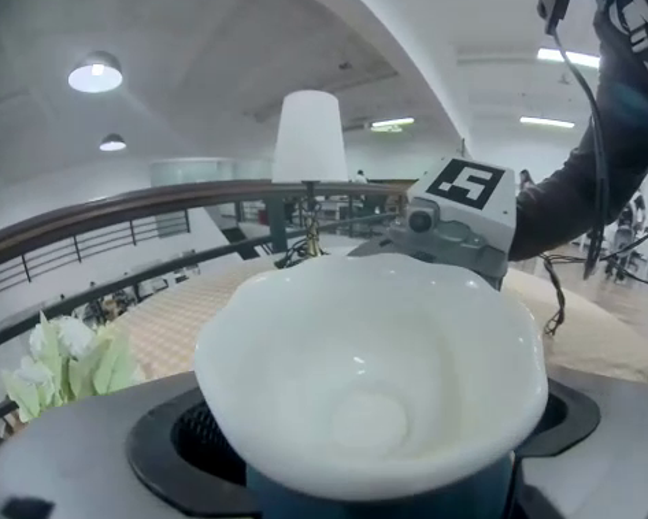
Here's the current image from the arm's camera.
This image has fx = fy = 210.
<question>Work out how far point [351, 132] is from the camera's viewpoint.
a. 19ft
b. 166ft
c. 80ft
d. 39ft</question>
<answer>a</answer>
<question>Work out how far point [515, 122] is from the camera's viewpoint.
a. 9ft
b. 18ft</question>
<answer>a</answer>
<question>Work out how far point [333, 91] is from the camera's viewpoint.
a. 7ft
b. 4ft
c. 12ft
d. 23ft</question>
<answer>c</answer>
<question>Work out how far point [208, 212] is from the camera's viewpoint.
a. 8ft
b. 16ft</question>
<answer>b</answer>
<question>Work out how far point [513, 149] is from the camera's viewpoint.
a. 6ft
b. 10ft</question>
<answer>b</answer>
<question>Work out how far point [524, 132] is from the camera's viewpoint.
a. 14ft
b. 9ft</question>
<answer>b</answer>
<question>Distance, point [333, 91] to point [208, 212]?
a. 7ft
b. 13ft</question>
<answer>b</answer>
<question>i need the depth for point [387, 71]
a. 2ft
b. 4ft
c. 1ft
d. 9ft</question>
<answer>d</answer>
